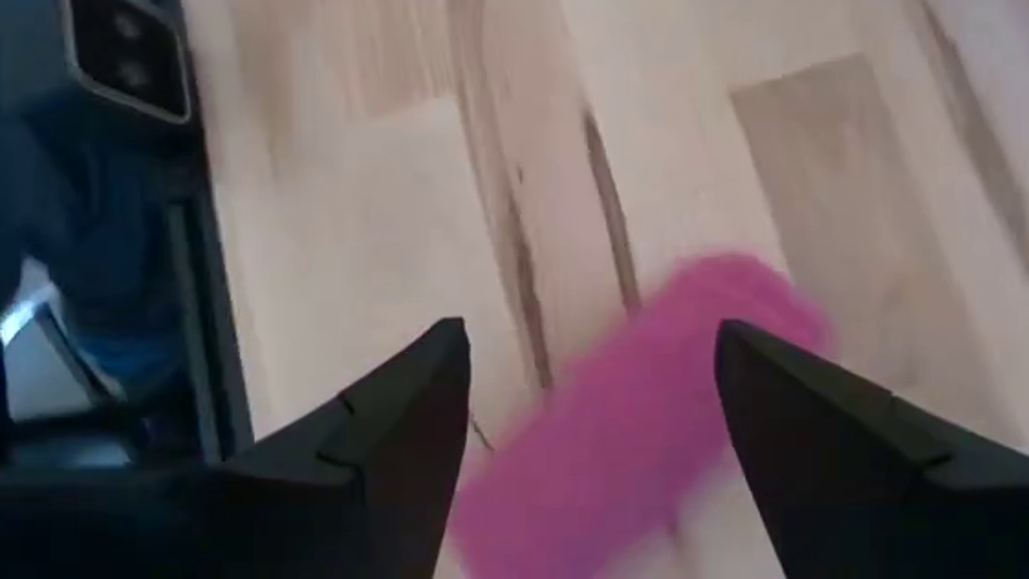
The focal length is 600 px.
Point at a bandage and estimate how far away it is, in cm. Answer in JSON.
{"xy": [639, 415], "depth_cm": 17.7}
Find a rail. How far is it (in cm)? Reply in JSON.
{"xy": [202, 288], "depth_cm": 21.7}
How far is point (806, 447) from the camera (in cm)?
7.7
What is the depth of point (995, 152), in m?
0.179
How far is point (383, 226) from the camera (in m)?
0.206
